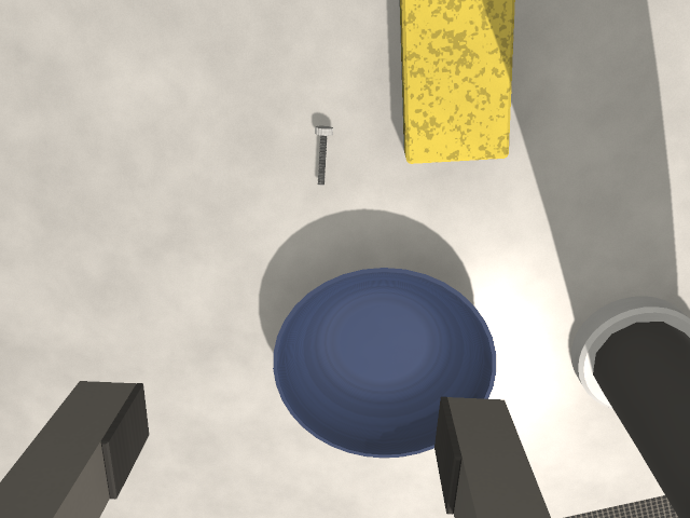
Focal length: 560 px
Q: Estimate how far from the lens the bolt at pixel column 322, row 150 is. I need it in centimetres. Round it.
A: Roughly 37 centimetres.
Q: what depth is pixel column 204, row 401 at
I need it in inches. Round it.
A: Roughly 18 inches.
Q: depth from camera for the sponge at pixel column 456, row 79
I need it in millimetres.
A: Roughly 332 millimetres.
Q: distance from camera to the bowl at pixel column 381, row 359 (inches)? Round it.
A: Roughly 17 inches.
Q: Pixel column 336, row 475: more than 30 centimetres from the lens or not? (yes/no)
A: Yes.
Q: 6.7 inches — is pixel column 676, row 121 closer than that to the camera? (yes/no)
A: No.
